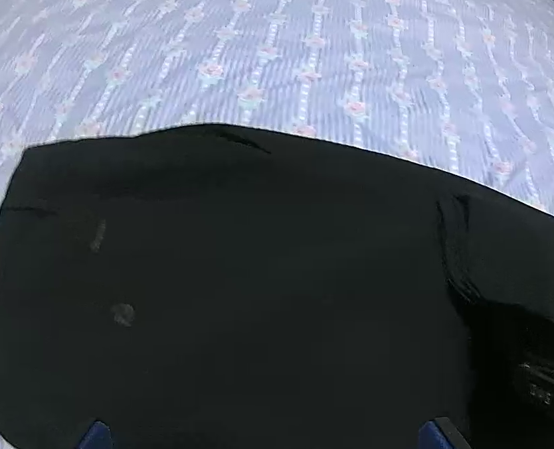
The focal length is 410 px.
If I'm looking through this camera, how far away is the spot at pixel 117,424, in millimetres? 202 mm.
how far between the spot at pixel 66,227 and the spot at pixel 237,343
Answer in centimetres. 15.2 cm.
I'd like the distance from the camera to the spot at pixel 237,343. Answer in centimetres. 23.7 cm.
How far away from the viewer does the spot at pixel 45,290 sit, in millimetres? 242 mm.
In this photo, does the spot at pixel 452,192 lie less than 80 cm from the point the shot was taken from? Yes.
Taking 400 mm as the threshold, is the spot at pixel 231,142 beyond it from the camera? No.
